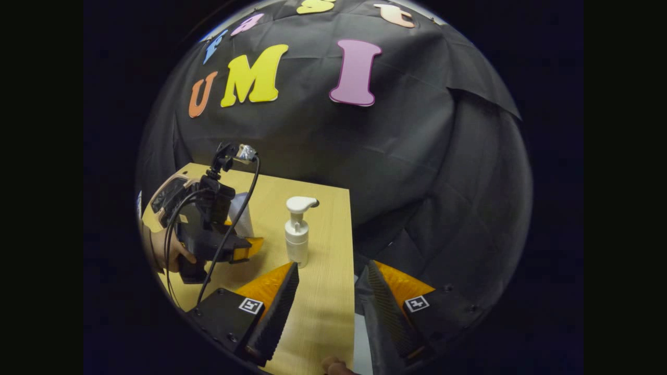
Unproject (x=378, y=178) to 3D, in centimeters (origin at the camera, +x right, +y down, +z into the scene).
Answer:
(20.7, -12.4, 72.7)

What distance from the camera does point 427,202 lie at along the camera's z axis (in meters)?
0.745

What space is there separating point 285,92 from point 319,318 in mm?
815

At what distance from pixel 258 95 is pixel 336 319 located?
2.892 feet

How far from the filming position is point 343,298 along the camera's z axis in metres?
0.328

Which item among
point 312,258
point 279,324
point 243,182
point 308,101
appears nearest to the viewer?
point 279,324

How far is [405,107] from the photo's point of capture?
53.8 centimetres

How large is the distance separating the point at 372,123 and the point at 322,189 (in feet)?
1.216

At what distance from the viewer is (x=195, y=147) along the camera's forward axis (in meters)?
0.682

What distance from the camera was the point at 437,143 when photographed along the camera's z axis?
0.619m

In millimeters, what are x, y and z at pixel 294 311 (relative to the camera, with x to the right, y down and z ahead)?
(-77, 258, 286)

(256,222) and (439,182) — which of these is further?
(439,182)

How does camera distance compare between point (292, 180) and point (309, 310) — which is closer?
point (309, 310)

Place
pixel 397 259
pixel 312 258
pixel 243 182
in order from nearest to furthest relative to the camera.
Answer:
pixel 312 258, pixel 243 182, pixel 397 259

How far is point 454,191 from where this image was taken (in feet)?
1.943

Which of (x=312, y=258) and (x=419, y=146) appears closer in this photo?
(x=312, y=258)

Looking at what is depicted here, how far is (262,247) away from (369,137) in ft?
1.905

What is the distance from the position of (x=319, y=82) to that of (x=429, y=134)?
1.645ft

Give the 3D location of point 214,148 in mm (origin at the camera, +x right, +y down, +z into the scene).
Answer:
(-598, -316, 685)

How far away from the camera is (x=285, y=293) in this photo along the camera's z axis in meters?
0.098

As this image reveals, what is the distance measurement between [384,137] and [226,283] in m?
0.753

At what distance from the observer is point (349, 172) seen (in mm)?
722

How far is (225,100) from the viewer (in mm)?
547
